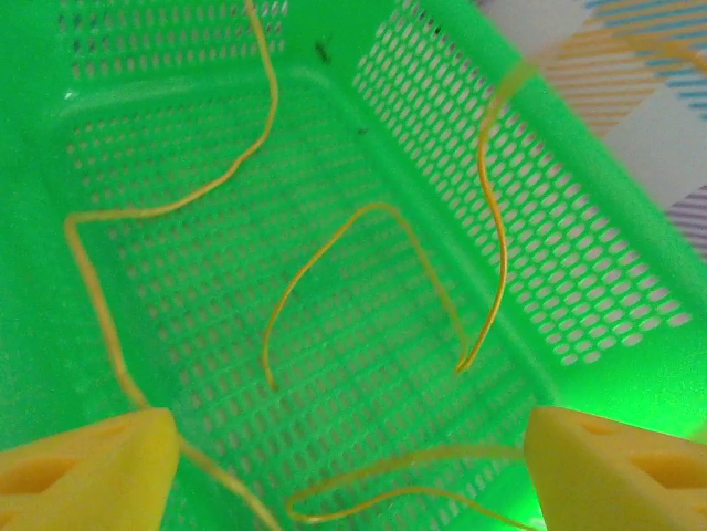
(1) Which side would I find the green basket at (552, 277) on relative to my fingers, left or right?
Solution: Right, as far as I can tell.
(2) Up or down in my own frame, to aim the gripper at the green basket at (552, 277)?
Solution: Shift down.
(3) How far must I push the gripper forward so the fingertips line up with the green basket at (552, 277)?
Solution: Something like 5.9 in.
